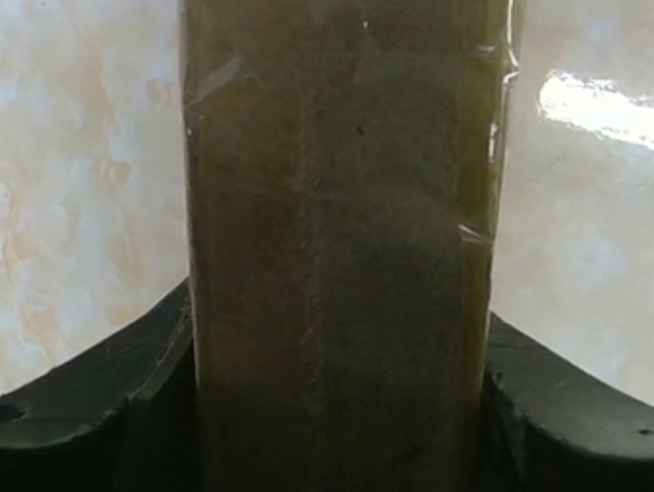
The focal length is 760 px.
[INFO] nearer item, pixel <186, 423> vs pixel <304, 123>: pixel <304, 123>
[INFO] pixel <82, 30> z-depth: 21 cm
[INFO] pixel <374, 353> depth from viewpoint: 8 cm
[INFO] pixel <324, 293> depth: 8 cm
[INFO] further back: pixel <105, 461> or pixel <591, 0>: pixel <591, 0>
